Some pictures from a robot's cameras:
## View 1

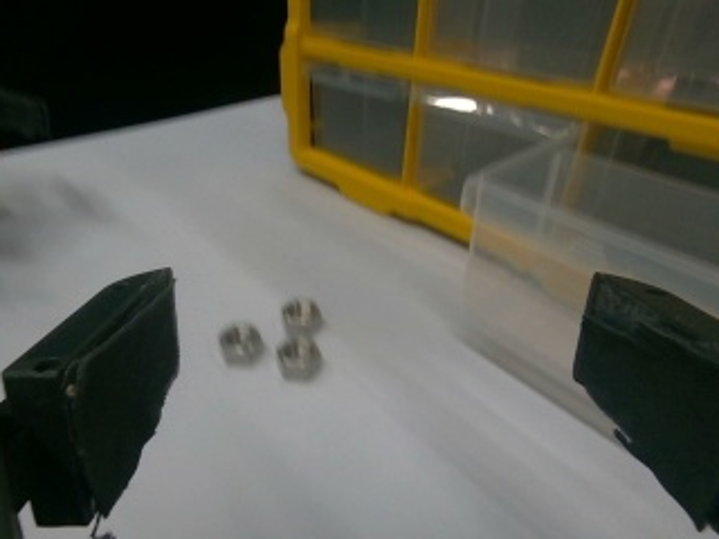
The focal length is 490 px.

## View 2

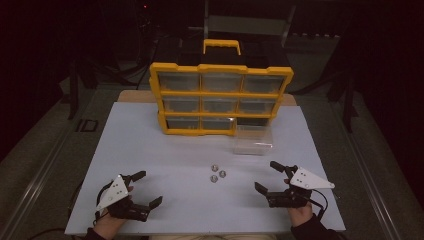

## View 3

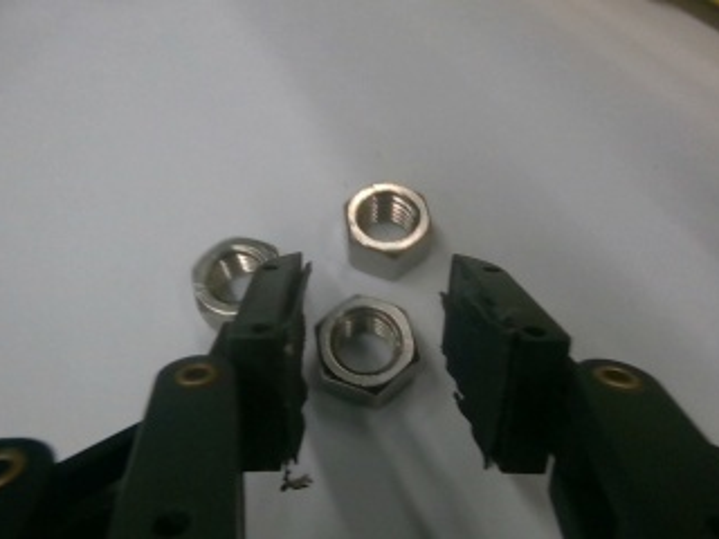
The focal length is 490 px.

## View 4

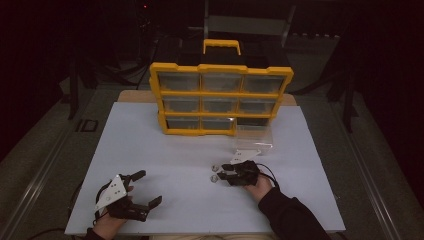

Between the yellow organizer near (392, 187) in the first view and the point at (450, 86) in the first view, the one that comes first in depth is the point at (450, 86) in the first view.
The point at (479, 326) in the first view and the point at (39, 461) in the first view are 21.4 centimeters apart.
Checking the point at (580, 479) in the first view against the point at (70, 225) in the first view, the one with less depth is the point at (580, 479) in the first view.
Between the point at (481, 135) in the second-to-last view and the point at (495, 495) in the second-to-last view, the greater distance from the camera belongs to the point at (481, 135) in the second-to-last view.
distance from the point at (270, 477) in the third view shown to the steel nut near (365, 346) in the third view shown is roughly 3.5 centimeters
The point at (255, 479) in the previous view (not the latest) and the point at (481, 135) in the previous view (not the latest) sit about 11.3 centimeters from each other.
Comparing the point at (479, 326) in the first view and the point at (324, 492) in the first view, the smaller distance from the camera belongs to the point at (324, 492) in the first view.
